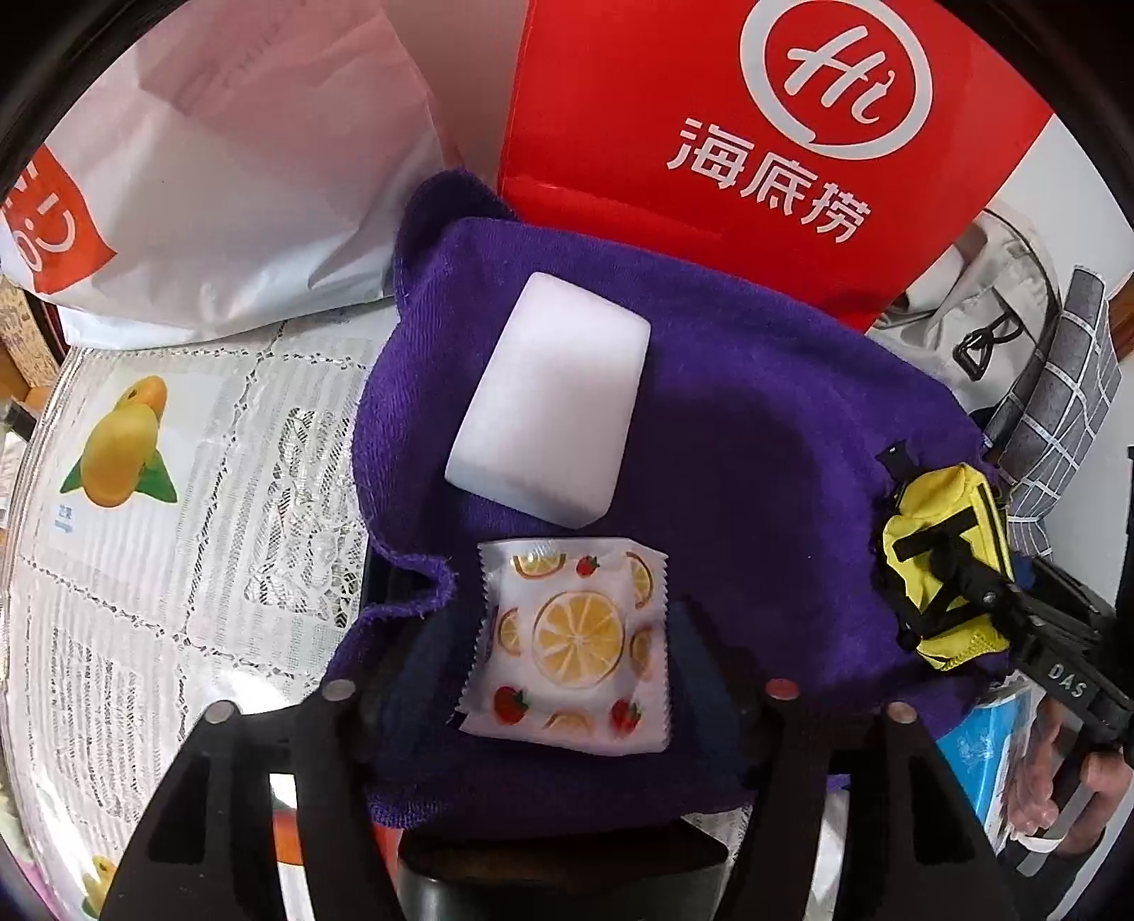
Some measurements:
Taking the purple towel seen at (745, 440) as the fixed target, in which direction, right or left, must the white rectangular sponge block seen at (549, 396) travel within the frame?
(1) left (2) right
(2)
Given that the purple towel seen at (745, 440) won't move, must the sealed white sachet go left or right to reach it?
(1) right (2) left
(1)
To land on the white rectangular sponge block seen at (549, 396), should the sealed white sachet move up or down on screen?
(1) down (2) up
(2)
